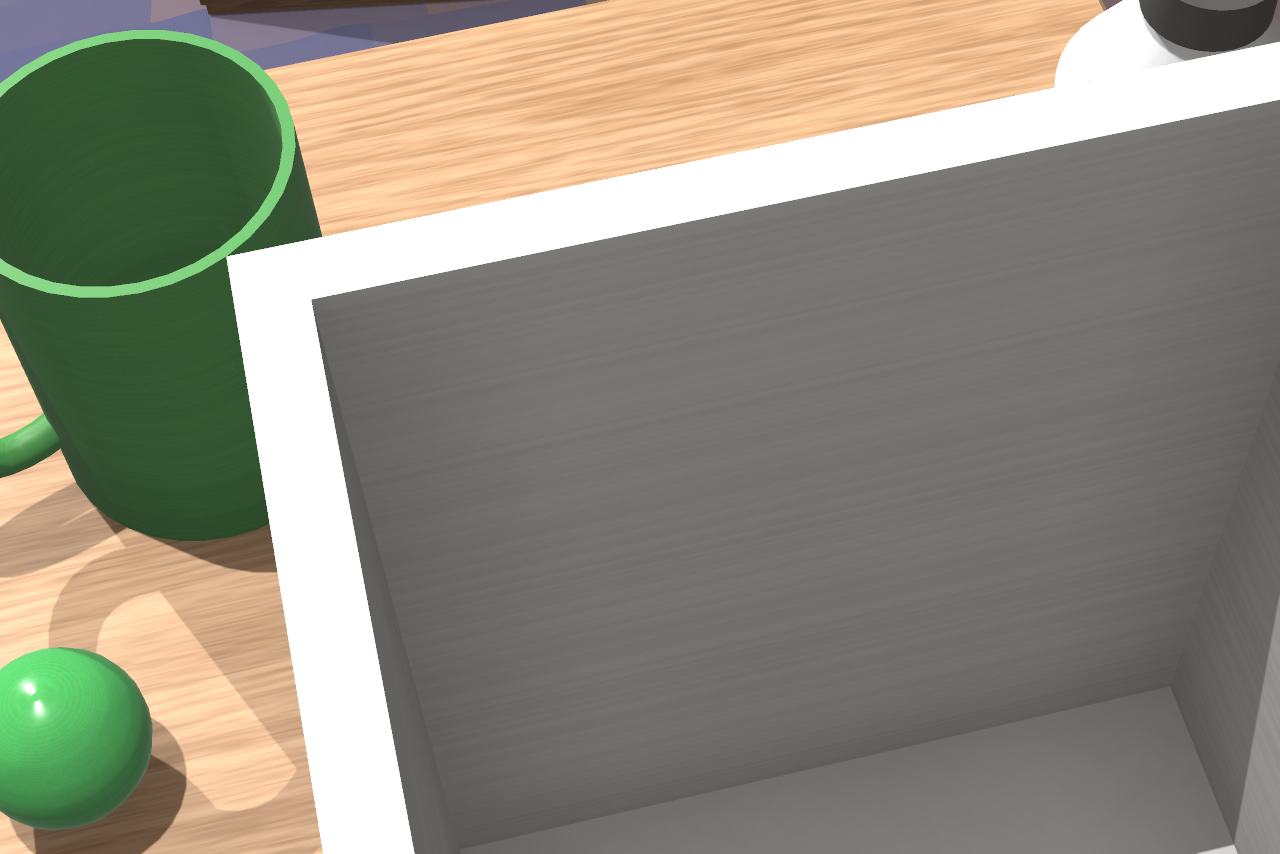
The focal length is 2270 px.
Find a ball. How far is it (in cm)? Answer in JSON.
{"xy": [69, 738], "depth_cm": 51.7}
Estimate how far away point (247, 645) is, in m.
0.57
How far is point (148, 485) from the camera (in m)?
0.57
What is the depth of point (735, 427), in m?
0.41
